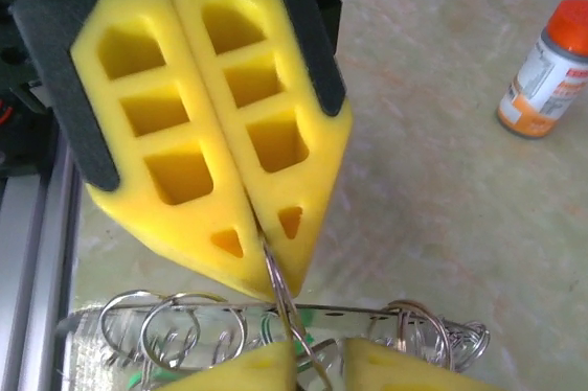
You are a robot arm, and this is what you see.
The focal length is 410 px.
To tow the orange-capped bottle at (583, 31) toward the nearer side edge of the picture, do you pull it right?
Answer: Yes.
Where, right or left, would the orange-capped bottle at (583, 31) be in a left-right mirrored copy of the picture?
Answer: Left.
